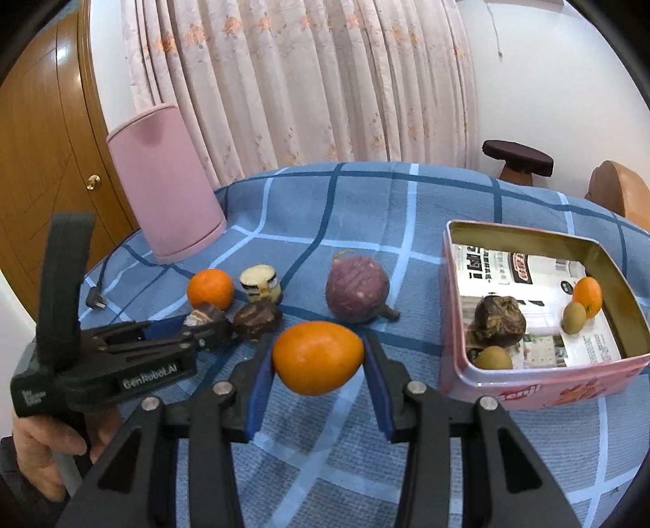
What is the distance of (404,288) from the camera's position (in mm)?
209

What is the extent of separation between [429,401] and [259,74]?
3.800ft

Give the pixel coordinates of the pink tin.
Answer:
(540,390)

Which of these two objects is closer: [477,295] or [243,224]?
[477,295]

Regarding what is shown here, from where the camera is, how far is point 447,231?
184 mm

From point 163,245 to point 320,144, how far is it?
98.7cm

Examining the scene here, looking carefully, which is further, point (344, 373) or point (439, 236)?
point (439, 236)

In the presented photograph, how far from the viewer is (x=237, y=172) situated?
2.977 feet

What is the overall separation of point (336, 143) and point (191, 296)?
116.0 centimetres

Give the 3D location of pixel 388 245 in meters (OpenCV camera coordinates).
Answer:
(0.075, -0.035, 0.255)

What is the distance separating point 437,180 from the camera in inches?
9.93

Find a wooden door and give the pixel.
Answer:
(45, 171)

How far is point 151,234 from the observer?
1.012 feet

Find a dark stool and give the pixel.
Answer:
[518,161]

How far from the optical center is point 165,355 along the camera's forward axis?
10.7cm

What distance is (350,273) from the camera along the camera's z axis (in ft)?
0.56

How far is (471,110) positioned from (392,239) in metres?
2.26

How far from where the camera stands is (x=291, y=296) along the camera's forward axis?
22.8 cm

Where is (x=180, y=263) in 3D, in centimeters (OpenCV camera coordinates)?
(-19.6, -2.1, 31.9)

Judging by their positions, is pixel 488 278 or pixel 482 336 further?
pixel 488 278
